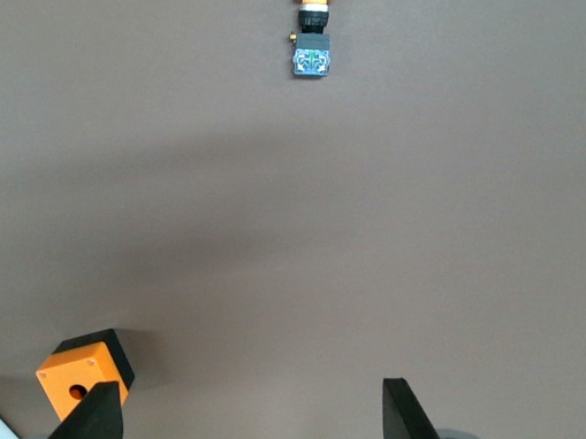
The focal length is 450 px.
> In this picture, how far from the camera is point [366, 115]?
0.477 metres.
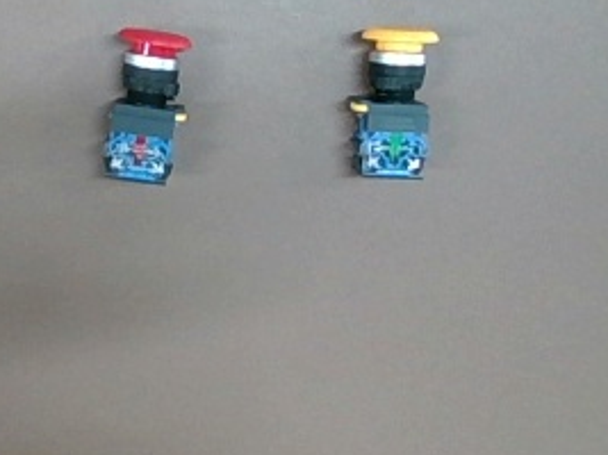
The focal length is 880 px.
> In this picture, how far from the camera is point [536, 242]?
0.520 metres.
